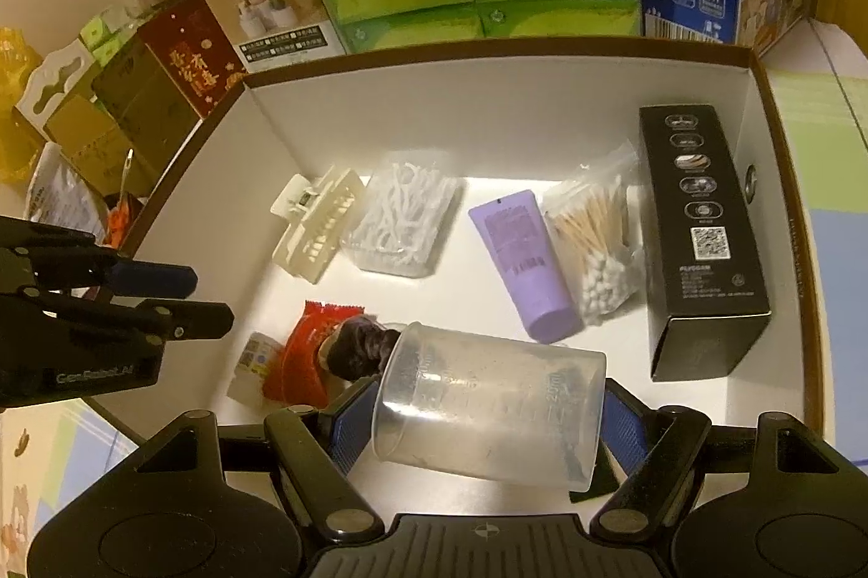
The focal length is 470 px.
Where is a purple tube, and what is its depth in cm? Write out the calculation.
Pixel: (528, 262)
Edge pixels: (502, 279), (557, 258)
Apparent size = √((557 - 502)² + (279 - 258)²) = 59 px
Physical size ≈ 3.4 cm
Depth = focal length × physical size / apparent size = 470 × 3.4 / 59 = 27.1 cm
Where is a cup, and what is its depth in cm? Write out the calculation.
Pixel: (488, 408)
Edge pixels: (378, 390), (600, 425)
Apparent size = √((600 - 378)² + (425 - 390)²) = 225 px
Physical size ≈ 6.2 cm
Depth = focal length × physical size / apparent size = 470 × 6.2 / 225 = 13.0 cm
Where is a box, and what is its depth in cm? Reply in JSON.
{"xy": [784, 143], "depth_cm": 15.5}
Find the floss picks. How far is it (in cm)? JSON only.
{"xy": [404, 218], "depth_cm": 30.3}
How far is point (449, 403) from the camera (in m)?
0.12
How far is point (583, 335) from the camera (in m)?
0.26
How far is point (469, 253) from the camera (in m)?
0.30
